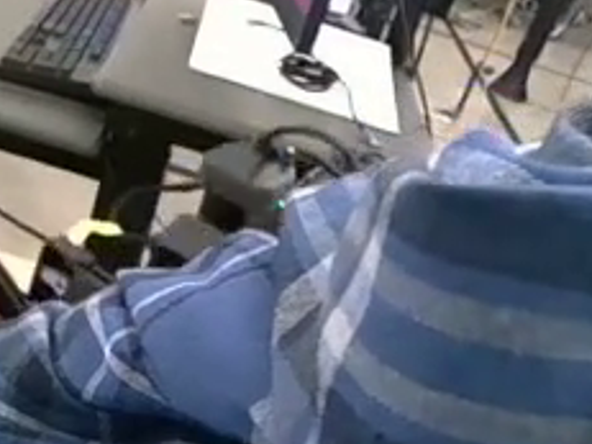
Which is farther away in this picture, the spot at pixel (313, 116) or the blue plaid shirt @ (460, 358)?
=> spot at pixel (313, 116)
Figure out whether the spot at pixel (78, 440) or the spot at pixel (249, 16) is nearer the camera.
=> spot at pixel (78, 440)
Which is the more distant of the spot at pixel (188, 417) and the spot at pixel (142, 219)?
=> spot at pixel (142, 219)
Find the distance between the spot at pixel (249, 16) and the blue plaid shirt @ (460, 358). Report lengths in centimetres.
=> 129.6
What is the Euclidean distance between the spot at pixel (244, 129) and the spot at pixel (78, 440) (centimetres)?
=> 89.7
